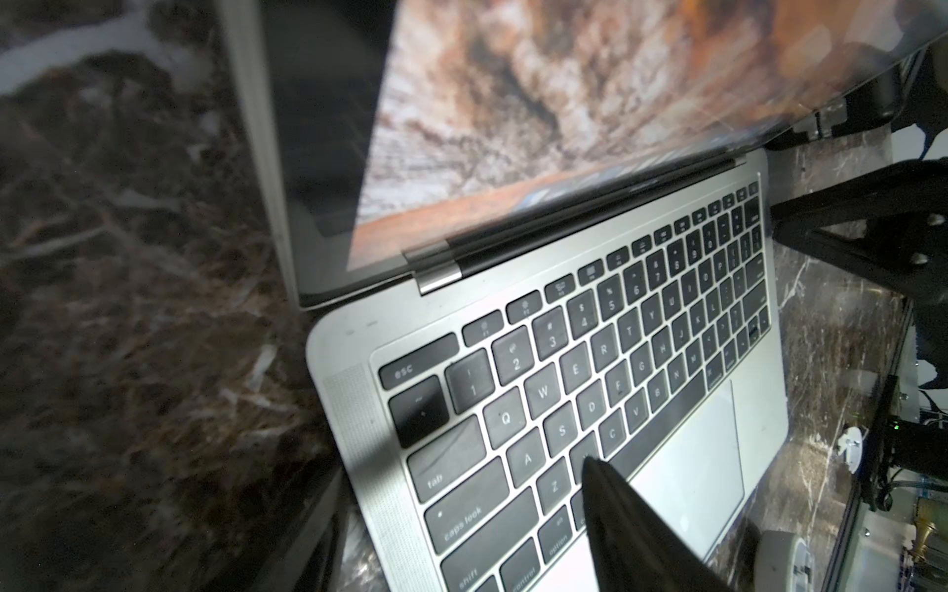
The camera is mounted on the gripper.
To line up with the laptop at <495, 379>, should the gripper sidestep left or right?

Right.

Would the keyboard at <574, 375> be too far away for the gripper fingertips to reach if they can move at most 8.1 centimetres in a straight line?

No.

